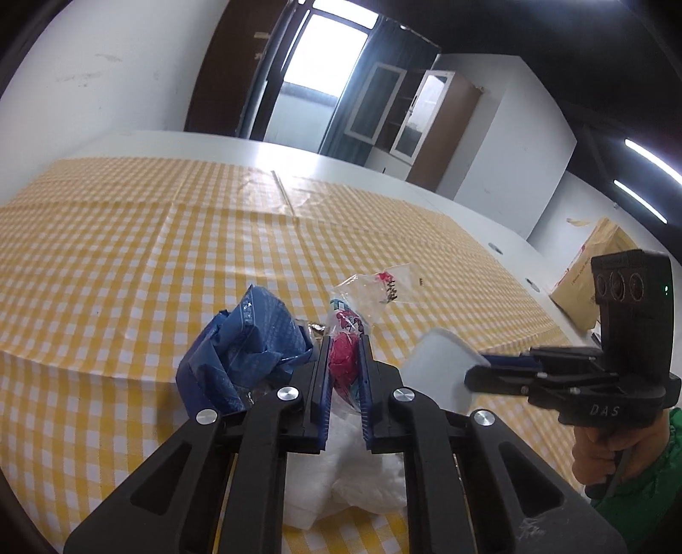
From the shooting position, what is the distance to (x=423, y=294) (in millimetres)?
353

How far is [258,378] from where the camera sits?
0.406 feet

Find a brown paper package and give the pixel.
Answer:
(579, 287)

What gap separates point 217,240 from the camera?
276mm

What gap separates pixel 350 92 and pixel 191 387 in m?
3.31

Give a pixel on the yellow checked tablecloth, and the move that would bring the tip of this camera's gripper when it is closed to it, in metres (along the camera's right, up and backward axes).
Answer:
[128, 264], offset (-0.211, 0.052, -0.061)

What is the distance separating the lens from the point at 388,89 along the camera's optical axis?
2416 mm

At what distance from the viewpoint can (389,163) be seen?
2.50 metres

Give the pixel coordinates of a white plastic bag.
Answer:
(341, 473)

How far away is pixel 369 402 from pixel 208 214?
1.083 ft

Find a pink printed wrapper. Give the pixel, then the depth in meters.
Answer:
(343, 362), 0.117 meters

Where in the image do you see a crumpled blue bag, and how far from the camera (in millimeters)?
(245, 341), 125 millimeters

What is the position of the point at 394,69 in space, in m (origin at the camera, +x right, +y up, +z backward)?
(0.583, 2.462, -2.242)

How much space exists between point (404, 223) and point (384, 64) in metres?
2.92

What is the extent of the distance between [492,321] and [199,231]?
441 millimetres

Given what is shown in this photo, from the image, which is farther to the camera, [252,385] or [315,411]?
[252,385]

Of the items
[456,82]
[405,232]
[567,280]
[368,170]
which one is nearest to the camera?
[405,232]

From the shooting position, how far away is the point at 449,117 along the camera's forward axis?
1.95 metres

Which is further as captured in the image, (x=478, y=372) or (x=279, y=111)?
(x=279, y=111)

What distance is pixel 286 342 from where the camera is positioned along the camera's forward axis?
141 mm

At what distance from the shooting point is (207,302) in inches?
8.03

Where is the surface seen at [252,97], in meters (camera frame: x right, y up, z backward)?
(-0.998, 2.025, -2.213)
